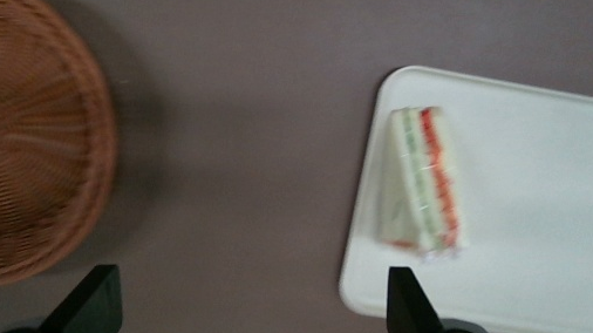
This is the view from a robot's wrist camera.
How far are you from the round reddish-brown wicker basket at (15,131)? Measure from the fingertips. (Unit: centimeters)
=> 38.8 cm
